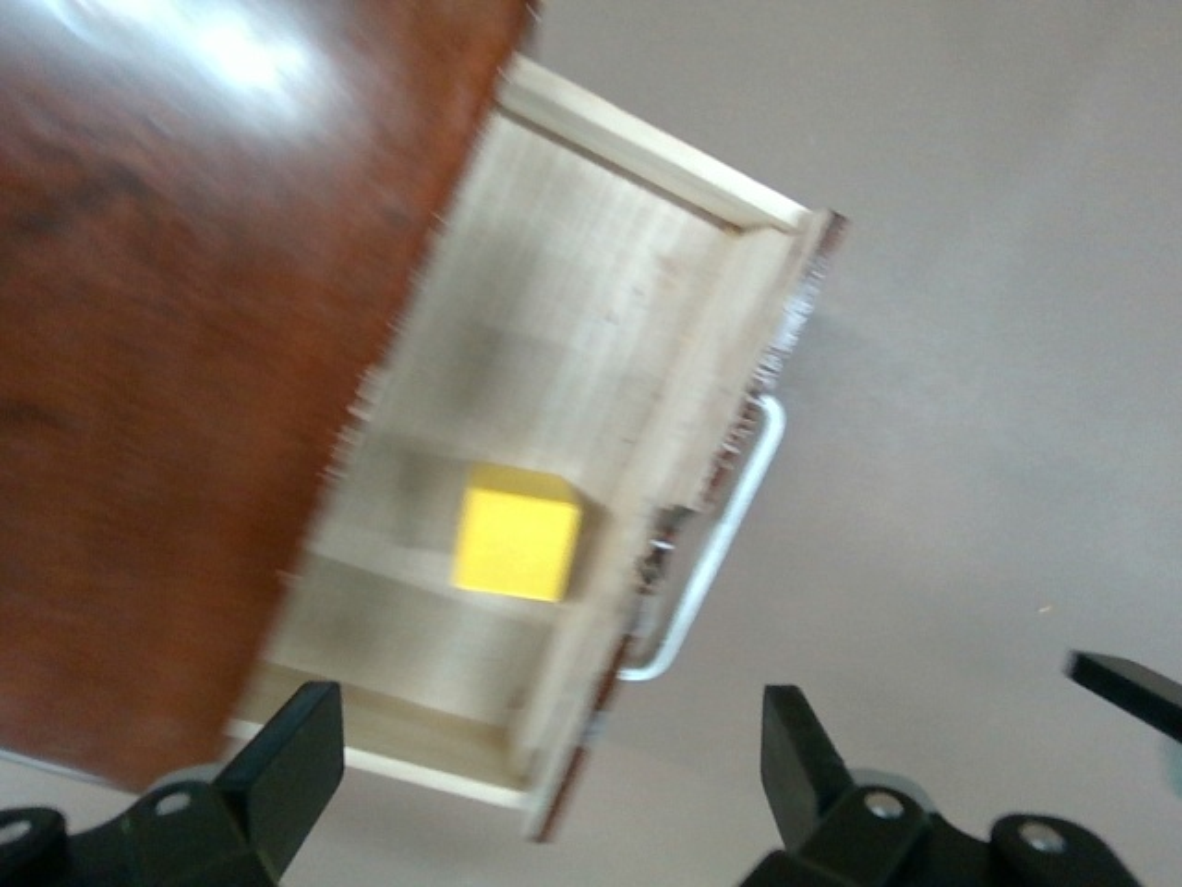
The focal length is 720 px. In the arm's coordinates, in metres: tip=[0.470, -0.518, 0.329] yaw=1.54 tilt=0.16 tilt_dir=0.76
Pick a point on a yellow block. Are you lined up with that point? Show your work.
Yellow block: at (519, 522)
Going straight down, the gripper lands at: (531, 517)
Offset right in the image ≈ -0.006 m
Offset up in the image ≈ -0.001 m
Image right, in the arm's axes = (cos(yaw), sin(yaw)) = (cos(1.54), sin(1.54)) = (0.031, 1.000)
Image up, in the arm's axes = (-sin(yaw), cos(yaw)) = (-1.000, 0.031)
Move = offset right · image right + offset up · image up = -0.006 · (0.031, 1.000) + (-0.001) · (-1.000, 0.031) = (0.001, -0.006) m
Goal = tip + move = (0.470, -0.518) + (0.001, -0.006) = (0.471, -0.524) m
Distance to move = √(0.001² + (-0.006)²) = 0.006 m
Lined up (within 0.02 m)? 0.006 < 0.02, so yes
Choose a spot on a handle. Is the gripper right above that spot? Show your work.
Handle: at (654, 666)
Going straight down, the gripper lands at: (531, 517)
Offset right in the image ≈ 0.061 m
Offset up in the image ≈ -0.089 m
Image right, in the arm's axes = (cos(yaw), sin(yaw)) = (cos(1.54), sin(1.54)) = (0.031, 1.000)
Image up, in the arm's axes = (-sin(yaw), cos(yaw)) = (-1.000, 0.031)
Move = offset right · image right + offset up · image up = 0.061 · (0.031, 1.000) + (-0.089) · (-1.000, 0.031) = (0.091, 0.058) m
Goal = tip + move = (0.470, -0.518) + (0.091, 0.058) = (0.561, -0.460) m
Distance to move = √(0.091² + 0.058²) = 0.108 m
Lined up (within 0.02 m)? 0.108 ≥ 0.02, so no
